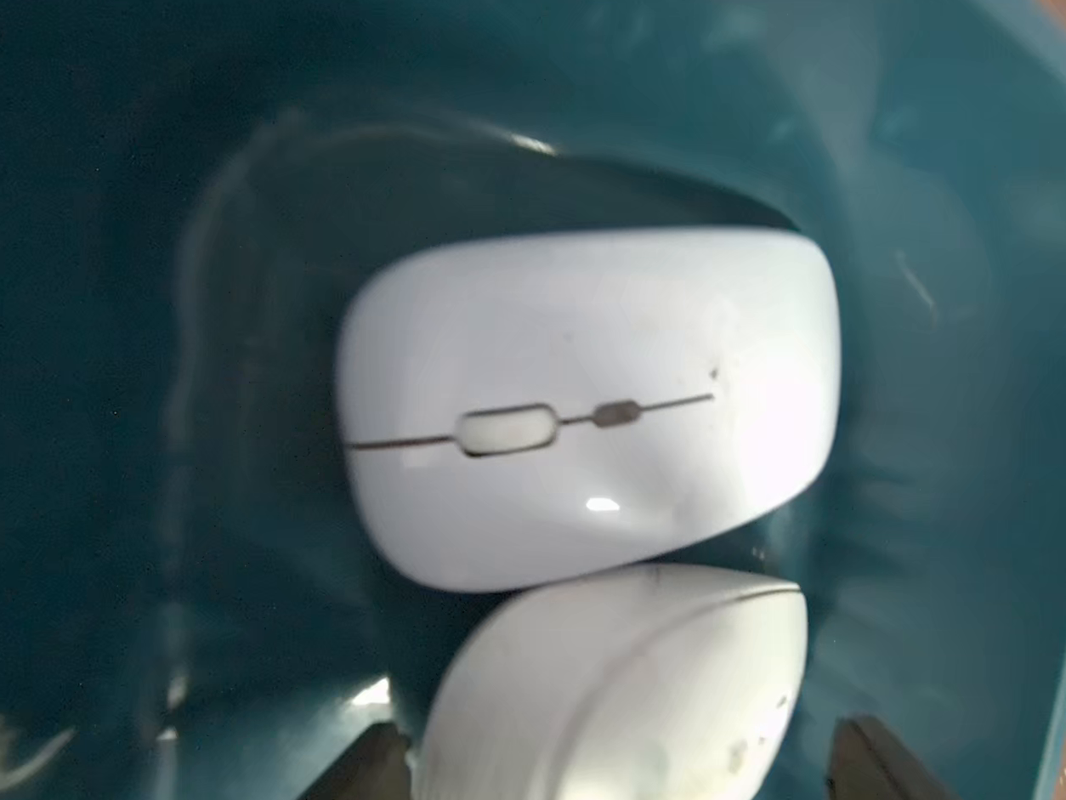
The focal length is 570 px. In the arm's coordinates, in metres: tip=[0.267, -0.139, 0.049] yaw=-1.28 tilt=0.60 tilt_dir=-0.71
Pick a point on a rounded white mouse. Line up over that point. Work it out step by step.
Rounded white mouse: at (609, 742)
Where the gripper would land: (609, 749)
Gap right in the picture ≈ -0.002 m
Gap up in the picture ≈ 0.006 m
Picture right, in the arm's axes = (cos(yaw), sin(yaw)) = (cos(-1.28), sin(-1.28)) = (0.287, -0.958)
Picture up, in the arm's axes = (-sin(yaw), cos(yaw)) = (0.958, 0.287)
Move = gap right · picture right + gap up · picture up = -0.002 · (0.287, -0.958) + 0.006 · (0.958, 0.287) = (0.005, 0.004) m
Goal = tip + move = (0.267, -0.139) + (0.005, 0.004) = (0.272, -0.135) m
Distance to move = √(0.005² + 0.004²) = 0.006 m
Already lined up (within 0.02 m)? 0.006 < 0.02, so yes
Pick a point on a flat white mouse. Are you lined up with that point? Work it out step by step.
Flat white mouse: at (583, 408)
Where the gripper would land: (609, 749)
Gap right in the picture ≈ -0.001 m
Gap up in the picture ≈ 0.053 m
Picture right, in the arm's axes = (cos(yaw), sin(yaw)) = (cos(-1.28), sin(-1.28)) = (0.287, -0.958)
Picture up, in the arm's axes = (-sin(yaw), cos(yaw)) = (0.958, 0.287)
Move = gap right · picture right + gap up · picture up = -0.001 · (0.287, -0.958) + 0.053 · (0.958, 0.287) = (0.050, 0.016) m
Goal = tip + move = (0.267, -0.139) + (0.050, 0.016) = (0.317, -0.123) m
Distance to move = √(0.050² + 0.016²) = 0.052 m
Lined up (within 0.02 m)? 0.052 ≥ 0.02, so no
